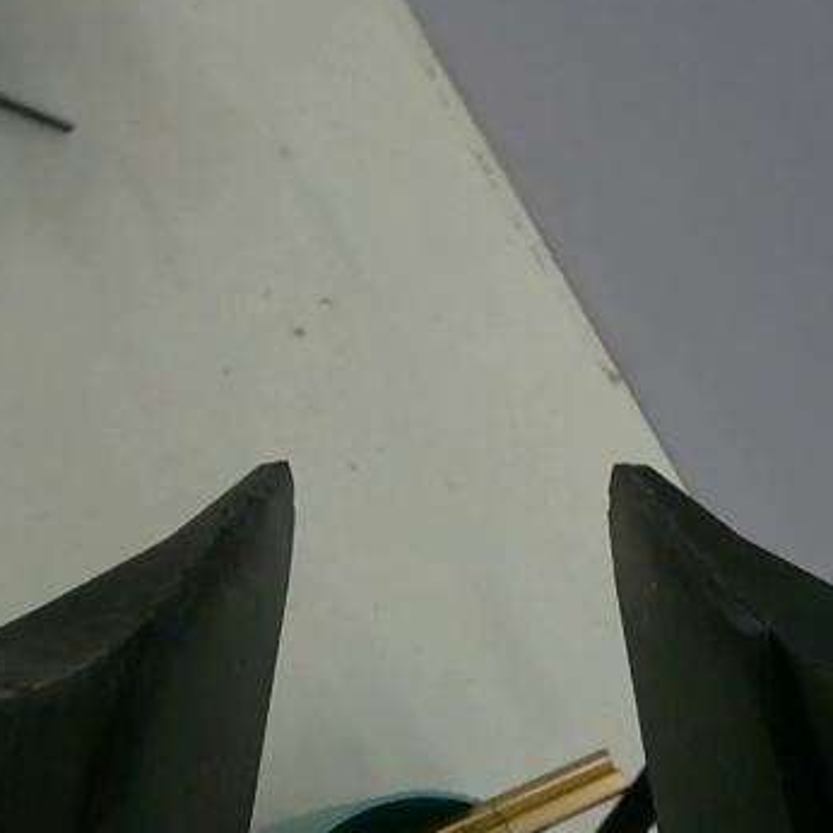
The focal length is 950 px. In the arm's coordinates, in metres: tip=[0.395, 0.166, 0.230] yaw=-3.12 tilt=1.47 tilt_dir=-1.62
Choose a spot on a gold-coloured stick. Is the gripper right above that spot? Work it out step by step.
Gold-coloured stick: pixel (449, 829)
Going straight down, the gripper lands at: (34, 751)
Error right in the picture ≈ 0.106 m
Error up in the picture ≈ -0.025 m
Picture right, in the arm's axes = (cos(yaw), sin(yaw)) = (cos(-3.12), sin(-3.12)) = (-1.000, -0.022)
Picture up, in the arm's axes = (-sin(yaw), cos(yaw)) = (0.022, -1.000)
Move = error right × picture right + error up × picture up = 0.106 × (-1.000, -0.022) + (-0.025) × (0.022, -1.000) = (-0.107, 0.023) m
Target = tip + move = (0.395, 0.166) + (-0.107, 0.023) = (0.288, 0.189) m
Distance to move = √((-0.107)² + 0.023²) = 0.109 m
Lined up (within 0.02 m)? 0.109 ≥ 0.02, so no
